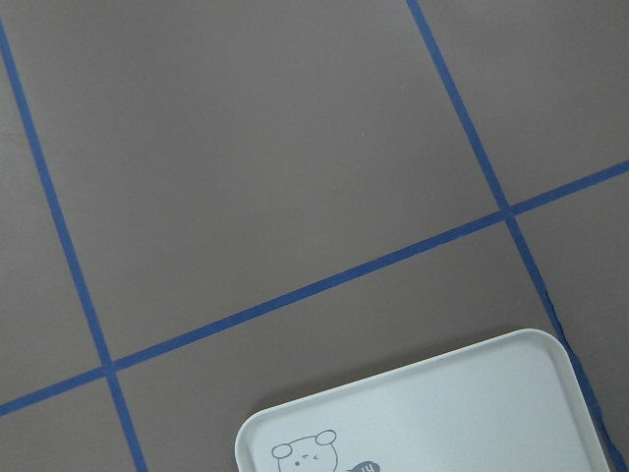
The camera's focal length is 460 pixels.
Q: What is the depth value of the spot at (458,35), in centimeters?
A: about 45.3 cm
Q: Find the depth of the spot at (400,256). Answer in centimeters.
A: about 43.0 cm
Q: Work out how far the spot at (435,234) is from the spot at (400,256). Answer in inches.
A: about 1.5 in
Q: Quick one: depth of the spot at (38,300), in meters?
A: about 0.433 m
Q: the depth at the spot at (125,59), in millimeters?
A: about 460 mm
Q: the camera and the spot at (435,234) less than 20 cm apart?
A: no
